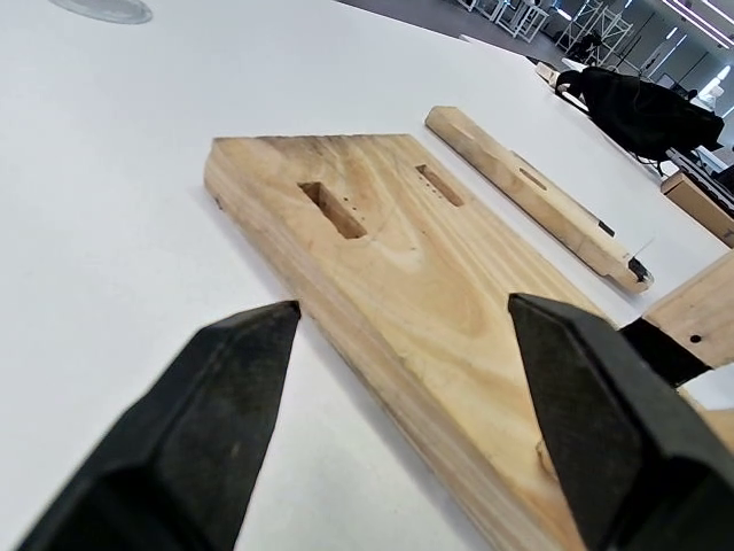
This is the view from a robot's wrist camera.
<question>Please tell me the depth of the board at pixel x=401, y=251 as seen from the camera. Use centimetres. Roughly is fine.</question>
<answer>It's about 18 cm away.</answer>
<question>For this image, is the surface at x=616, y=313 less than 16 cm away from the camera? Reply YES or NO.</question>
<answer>NO</answer>
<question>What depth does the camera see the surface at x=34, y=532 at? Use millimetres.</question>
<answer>About 43 mm.</answer>
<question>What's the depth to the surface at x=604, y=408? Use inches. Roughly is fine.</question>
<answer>I'd say 2 in.</answer>
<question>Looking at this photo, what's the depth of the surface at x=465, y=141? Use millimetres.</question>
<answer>The surface at x=465, y=141 sits about 360 mm away.</answer>
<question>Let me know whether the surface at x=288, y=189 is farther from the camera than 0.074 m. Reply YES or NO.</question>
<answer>YES</answer>
